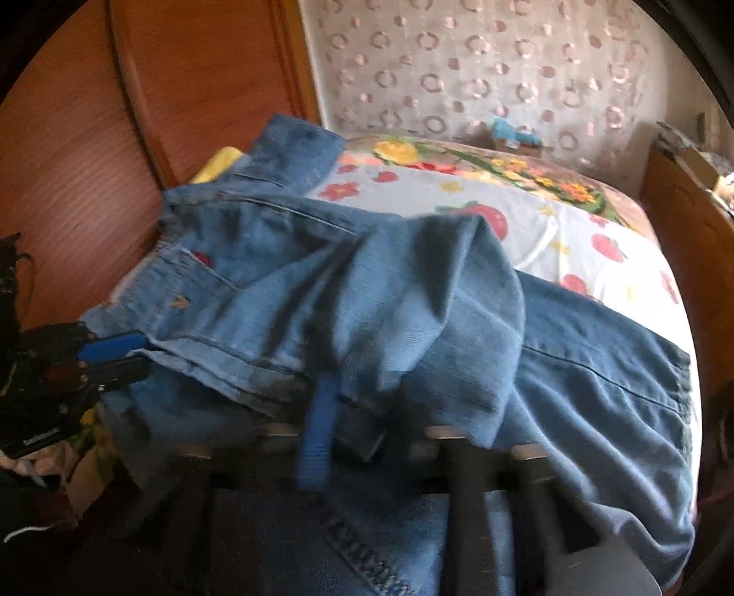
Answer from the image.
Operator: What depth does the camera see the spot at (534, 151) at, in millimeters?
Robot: I'd say 1272 millimeters.
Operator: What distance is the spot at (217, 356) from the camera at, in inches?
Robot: It's 5.5 inches away.
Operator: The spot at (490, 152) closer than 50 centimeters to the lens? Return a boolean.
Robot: false
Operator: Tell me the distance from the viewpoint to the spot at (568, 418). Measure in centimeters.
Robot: 12.1 centimeters, roughly.
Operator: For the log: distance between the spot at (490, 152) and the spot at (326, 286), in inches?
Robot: Straight line: 50.8 inches.
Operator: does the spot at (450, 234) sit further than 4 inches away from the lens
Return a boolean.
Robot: true
